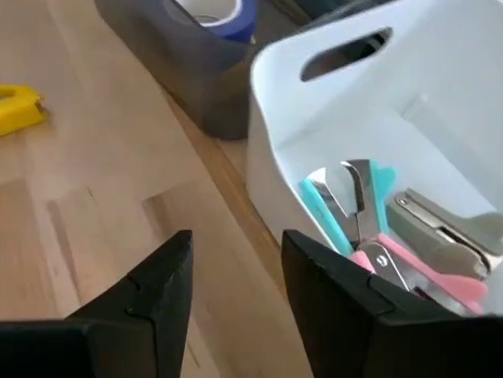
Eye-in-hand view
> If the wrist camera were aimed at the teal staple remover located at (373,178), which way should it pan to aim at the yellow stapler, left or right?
left
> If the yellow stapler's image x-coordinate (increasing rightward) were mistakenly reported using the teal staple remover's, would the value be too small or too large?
too large
